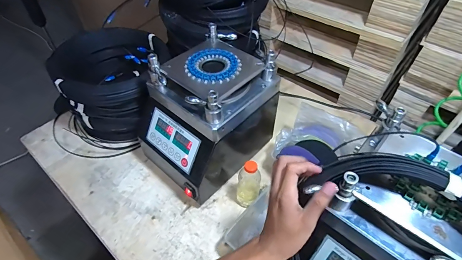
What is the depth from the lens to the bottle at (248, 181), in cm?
62.2
